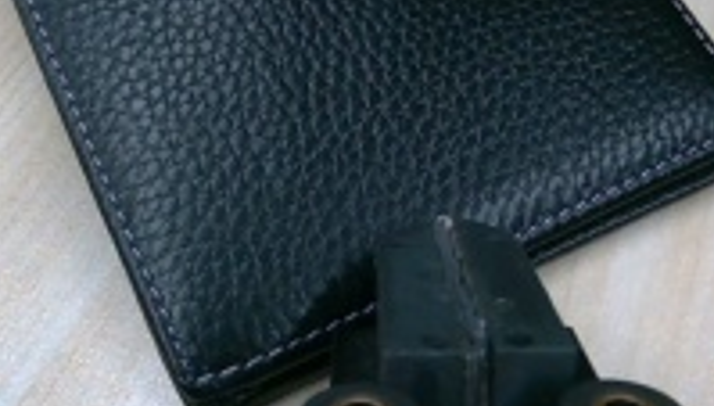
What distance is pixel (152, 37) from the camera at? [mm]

The range from the camera to pixel (152, 37) is 111 mm.

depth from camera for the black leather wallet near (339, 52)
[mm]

The camera sees the black leather wallet near (339, 52) at a depth of 110 mm.

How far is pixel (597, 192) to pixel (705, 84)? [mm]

Pixel (597, 192) and pixel (705, 84) are 28 mm apart.

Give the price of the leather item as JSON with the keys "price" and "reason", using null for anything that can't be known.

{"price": null, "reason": "The photo doesn't show what it cost."}

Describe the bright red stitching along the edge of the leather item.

The stitching isn't bright red; it's a pale greyish-purple.

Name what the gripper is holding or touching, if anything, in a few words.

Possibly touching the dark leather item's edge

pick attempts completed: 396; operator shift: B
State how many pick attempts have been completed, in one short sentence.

396 pick attempts have been completed.

